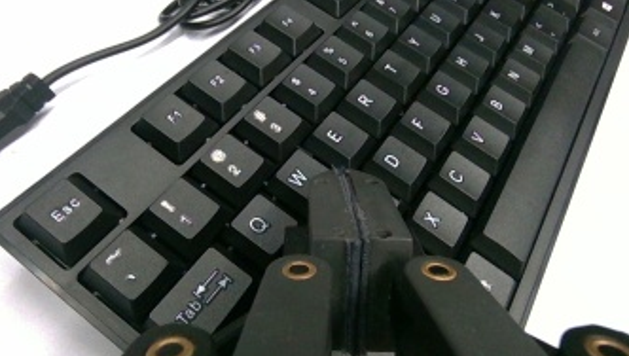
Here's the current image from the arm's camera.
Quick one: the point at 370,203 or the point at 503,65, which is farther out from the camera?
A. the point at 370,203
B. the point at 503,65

B. the point at 503,65

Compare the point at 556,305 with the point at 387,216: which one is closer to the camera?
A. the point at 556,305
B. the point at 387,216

B. the point at 387,216

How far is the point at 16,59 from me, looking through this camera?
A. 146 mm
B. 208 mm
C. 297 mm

A. 146 mm

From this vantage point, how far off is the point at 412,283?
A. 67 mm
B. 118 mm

A. 67 mm

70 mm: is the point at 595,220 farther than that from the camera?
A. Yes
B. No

A. Yes

